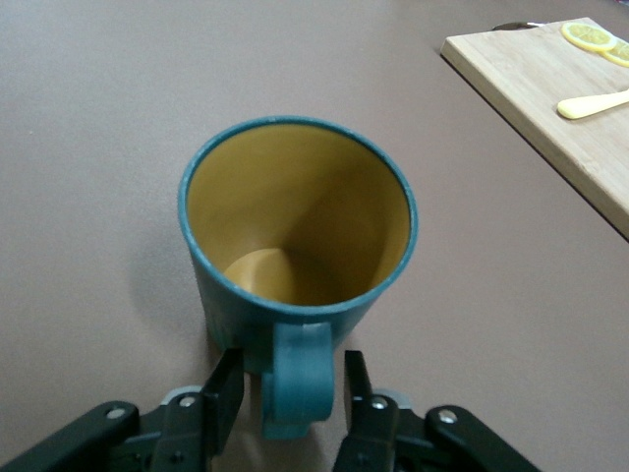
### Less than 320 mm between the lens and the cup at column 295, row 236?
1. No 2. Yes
2

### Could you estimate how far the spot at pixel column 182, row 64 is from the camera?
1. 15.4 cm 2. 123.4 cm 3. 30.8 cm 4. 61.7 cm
3

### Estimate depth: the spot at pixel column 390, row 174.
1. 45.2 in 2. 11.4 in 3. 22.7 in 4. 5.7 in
4

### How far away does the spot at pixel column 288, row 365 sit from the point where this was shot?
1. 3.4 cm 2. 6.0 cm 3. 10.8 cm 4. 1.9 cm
3

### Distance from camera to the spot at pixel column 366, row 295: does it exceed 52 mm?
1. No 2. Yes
2

